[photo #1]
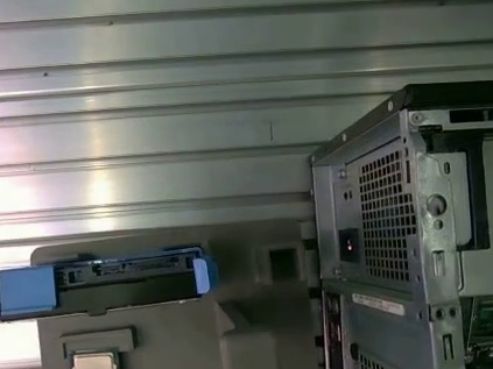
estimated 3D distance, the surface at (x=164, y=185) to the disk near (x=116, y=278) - 16.9 centimetres
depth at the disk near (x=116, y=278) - 21.4 centimetres
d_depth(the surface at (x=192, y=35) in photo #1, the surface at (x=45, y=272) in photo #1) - 19.2 centimetres
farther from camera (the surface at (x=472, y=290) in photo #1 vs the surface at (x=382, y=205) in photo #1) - the surface at (x=382, y=205) in photo #1
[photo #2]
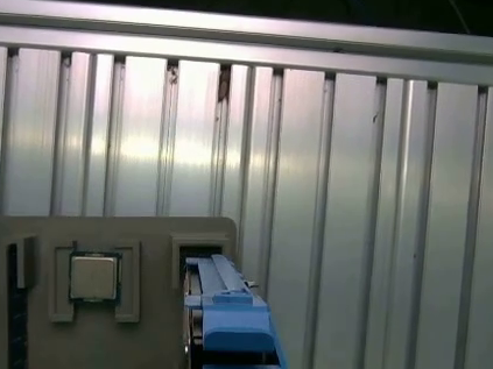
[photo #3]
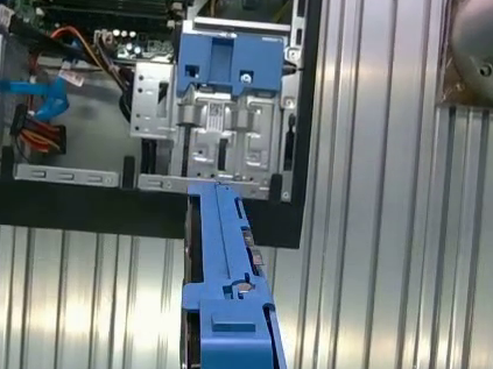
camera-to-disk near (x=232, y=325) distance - 10.9 centimetres
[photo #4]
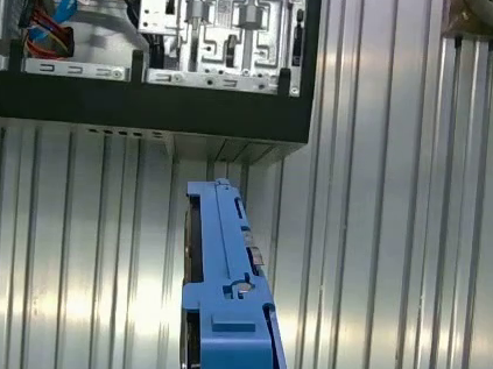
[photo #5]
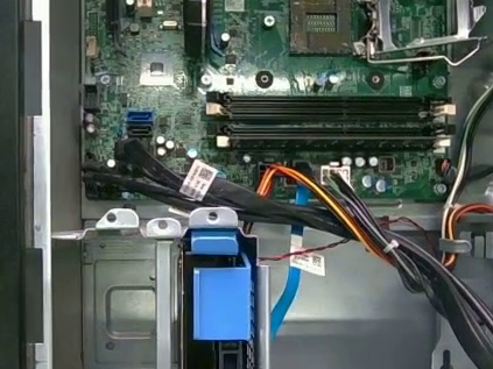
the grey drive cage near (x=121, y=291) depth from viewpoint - 30.5 centimetres
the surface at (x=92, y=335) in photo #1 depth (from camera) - 33.7 centimetres
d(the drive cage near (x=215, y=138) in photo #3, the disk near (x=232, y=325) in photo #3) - 27.4 centimetres
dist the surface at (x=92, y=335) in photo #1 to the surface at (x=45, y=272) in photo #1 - 15.3 centimetres
